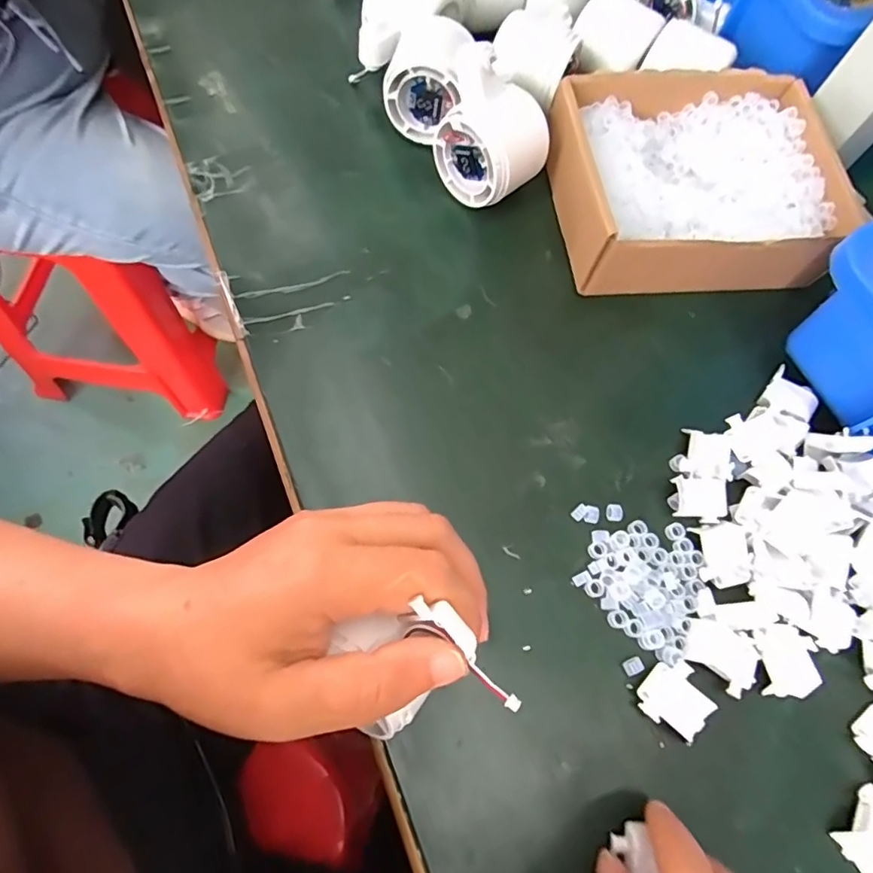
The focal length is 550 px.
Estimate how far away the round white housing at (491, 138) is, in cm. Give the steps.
Endpoints: (441, 180), (542, 110)
Actual size ≈ 7.7 cm
Size in the image = √((542 - 441)² + (180 - 110)²) = 123 px
Distance = focal length · actual size / size in the image = 550 · 7.7 / 123 = 34.4 cm
